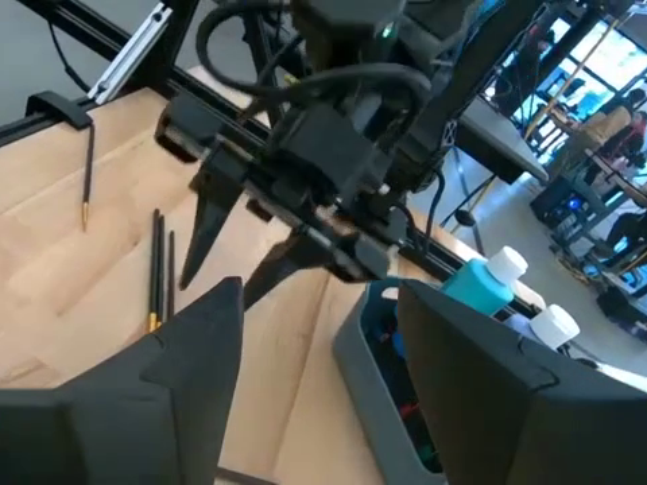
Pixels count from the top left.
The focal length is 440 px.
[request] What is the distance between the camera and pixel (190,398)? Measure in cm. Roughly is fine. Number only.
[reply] 6
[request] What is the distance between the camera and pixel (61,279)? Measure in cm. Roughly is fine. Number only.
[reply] 31
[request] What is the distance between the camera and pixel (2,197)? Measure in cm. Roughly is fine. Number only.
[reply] 32
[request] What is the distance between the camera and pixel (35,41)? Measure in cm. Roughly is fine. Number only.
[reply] 195
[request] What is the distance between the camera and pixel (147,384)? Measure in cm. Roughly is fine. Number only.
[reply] 6
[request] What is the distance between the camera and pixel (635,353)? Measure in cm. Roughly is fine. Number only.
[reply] 365
